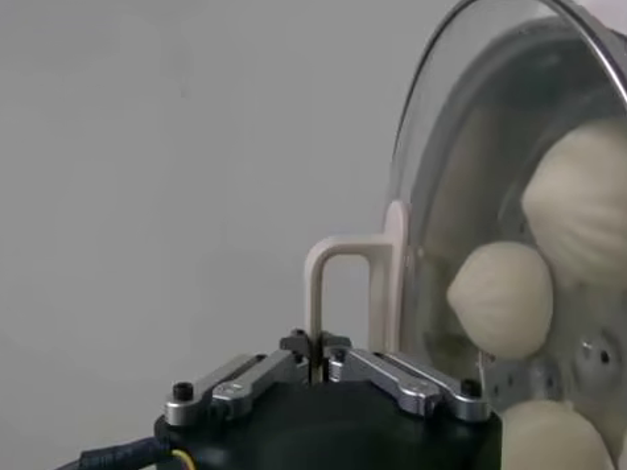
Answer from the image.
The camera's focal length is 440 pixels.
Operator: Give me the depth of the surface at (239, 211). A rough figure will do. Use a full sentence.
Robot: As far as I can tell, the surface at (239, 211) is 53 centimetres from the camera.
Operator: From where this photo was taken, how far away is the surface at (310, 139)? A rough figure will do. Use a full sentence.
Robot: The z-distance from the camera to the surface at (310, 139) is 53 centimetres.
Operator: Find the depth of the surface at (27, 375). A rough figure will do. Use a full sentence.
Robot: Seen from the camera, the surface at (27, 375) lies at a depth of 56 centimetres.
Operator: Quick one: depth of the surface at (42, 185)? A rough figure will do. Use a full sentence.
Robot: The camera sees the surface at (42, 185) at a depth of 51 centimetres.
Operator: Depth reading at the surface at (66, 99)? A rough figure will do. Use a full sentence.
Robot: In this image, the depth of the surface at (66, 99) is roughly 50 centimetres.
Operator: What is the depth value of the surface at (234, 75)? A rough figure will do. Use a full sentence.
Robot: The image puts the surface at (234, 75) at a depth of 51 centimetres.
